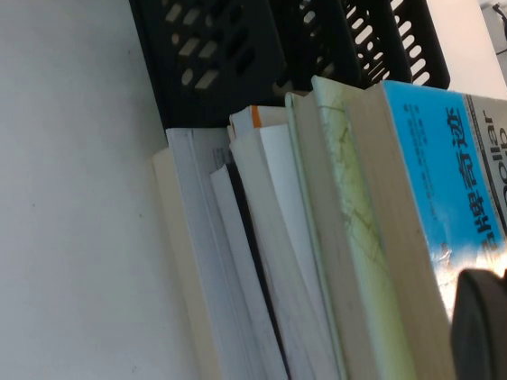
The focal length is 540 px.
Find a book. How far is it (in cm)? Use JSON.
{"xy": [349, 254], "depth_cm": 26.1}
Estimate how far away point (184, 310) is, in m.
0.34
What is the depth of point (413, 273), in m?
0.27
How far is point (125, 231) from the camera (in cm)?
32.2
